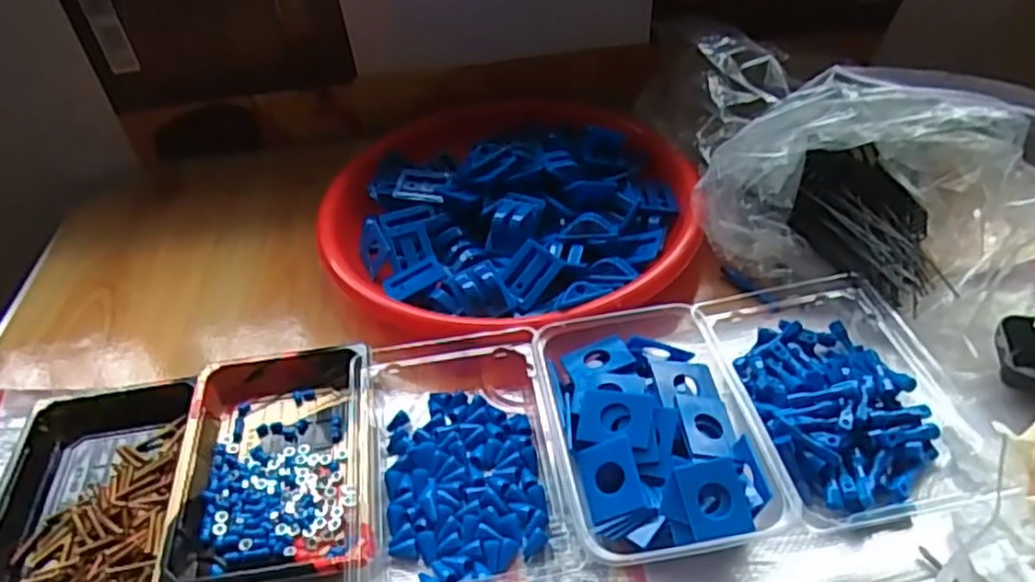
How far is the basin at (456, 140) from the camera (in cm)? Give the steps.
Edge pixels: (317, 235), (695, 191)
Physical size: about 30.9 cm
Size in the image = sqrt((695 - 317)^2 + (235 - 191)^2) = 381 px
Focal length: about 740 px
Depth = focal length * physical size / size in the image = 740 * 30.9 / 381 = 60.0 cm
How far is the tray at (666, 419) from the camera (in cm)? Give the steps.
Edge pixels: (629, 310), (695, 554)
Physical size: about 14.6 cm
Size in the image = sqrt((695 - 629)^2 + (554 - 310)^2) = 253 px
Depth = focal length * physical size / size in the image = 740 * 14.6 / 253 = 42.7 cm
